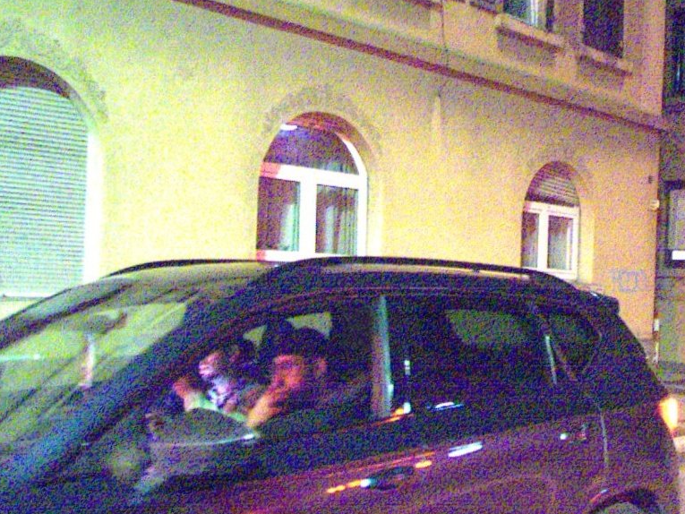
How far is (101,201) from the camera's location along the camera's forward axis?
753 centimetres

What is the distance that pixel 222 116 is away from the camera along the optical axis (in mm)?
8259

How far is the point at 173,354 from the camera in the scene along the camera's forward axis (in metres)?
2.36

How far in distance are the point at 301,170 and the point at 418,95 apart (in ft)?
5.53

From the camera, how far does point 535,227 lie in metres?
12.1

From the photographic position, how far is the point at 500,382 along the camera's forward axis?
3.72m

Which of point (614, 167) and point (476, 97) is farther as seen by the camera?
point (614, 167)

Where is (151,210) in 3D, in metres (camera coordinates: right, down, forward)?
(-1.63, -0.38, 7.80)

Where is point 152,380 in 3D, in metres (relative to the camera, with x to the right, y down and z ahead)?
(-0.81, 0.51, 3.86)

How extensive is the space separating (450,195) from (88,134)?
14.0ft

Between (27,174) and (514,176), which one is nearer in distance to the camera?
(27,174)

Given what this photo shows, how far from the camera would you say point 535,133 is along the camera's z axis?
11.2 m

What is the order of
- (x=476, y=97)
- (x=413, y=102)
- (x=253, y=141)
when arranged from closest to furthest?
(x=253, y=141) → (x=413, y=102) → (x=476, y=97)

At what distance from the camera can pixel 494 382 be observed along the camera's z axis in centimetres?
374

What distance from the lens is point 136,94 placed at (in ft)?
25.3

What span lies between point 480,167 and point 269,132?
305 cm

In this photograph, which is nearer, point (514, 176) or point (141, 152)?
point (141, 152)

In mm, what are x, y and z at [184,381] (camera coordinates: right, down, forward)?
(-616, 471, 3540)

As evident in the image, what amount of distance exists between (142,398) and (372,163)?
6175 millimetres

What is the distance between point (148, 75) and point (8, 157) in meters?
1.33

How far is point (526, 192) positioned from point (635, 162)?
205cm

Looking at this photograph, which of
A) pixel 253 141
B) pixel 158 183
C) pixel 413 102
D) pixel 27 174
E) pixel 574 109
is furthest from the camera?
pixel 574 109

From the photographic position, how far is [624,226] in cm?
1256
